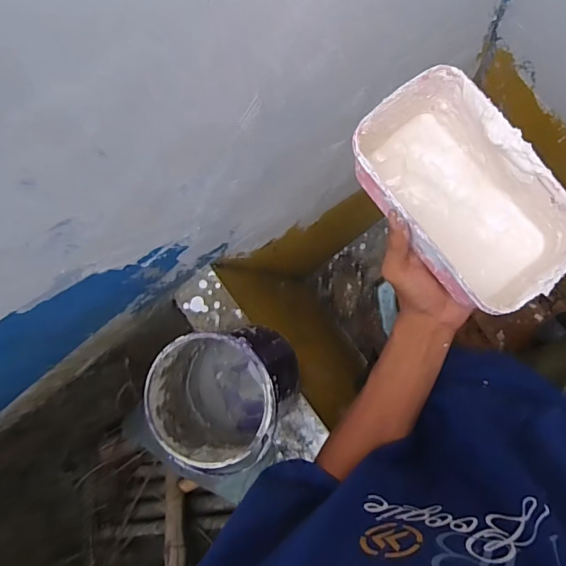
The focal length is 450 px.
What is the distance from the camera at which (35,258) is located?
20.22 inches

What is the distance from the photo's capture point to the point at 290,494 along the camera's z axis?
1.269ft

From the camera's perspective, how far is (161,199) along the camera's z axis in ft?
1.810

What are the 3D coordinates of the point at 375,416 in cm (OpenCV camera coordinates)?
(8.9, 12.7, 41.8)

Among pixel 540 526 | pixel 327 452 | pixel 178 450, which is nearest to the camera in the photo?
pixel 540 526

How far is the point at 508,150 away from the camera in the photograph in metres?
0.331

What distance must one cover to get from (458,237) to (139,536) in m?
1.309

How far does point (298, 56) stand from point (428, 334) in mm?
318

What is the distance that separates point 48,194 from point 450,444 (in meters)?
0.427

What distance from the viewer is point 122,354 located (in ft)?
3.220

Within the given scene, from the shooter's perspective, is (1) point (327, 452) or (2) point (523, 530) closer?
(2) point (523, 530)

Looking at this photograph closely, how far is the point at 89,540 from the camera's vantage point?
126.0cm

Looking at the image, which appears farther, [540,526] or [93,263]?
[93,263]

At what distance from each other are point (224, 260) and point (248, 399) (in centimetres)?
26.4

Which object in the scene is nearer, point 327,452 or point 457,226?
point 457,226

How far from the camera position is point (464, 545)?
270mm

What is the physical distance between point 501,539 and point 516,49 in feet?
2.337

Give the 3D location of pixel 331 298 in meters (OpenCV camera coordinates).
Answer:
(0.168, 0.053, 1.512)

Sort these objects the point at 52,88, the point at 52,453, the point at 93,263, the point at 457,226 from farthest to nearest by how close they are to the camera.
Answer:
the point at 52,453 → the point at 93,263 → the point at 457,226 → the point at 52,88

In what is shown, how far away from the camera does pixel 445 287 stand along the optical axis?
15.18 inches

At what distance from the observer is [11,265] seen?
501 mm

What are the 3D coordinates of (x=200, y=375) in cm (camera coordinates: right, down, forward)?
(-13.6, 15.8, 79.7)
